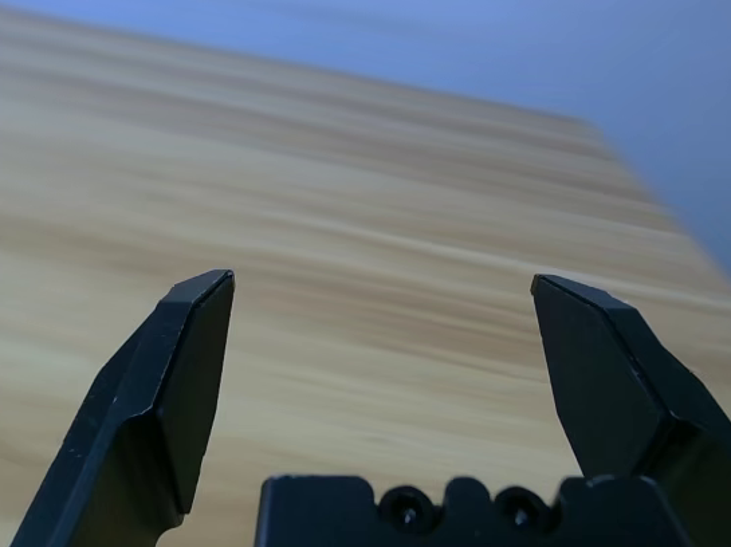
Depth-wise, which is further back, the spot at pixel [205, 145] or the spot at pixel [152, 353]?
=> spot at pixel [205, 145]
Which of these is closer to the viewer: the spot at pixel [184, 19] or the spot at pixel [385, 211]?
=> spot at pixel [385, 211]
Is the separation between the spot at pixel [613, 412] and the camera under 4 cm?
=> No.
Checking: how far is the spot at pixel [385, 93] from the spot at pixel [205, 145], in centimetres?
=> 25.9
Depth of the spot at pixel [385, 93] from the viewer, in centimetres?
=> 70.7
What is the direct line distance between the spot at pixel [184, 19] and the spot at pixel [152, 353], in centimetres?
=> 76.6
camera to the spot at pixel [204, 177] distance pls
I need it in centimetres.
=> 51.6
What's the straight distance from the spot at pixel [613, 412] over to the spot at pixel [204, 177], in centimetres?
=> 48.1
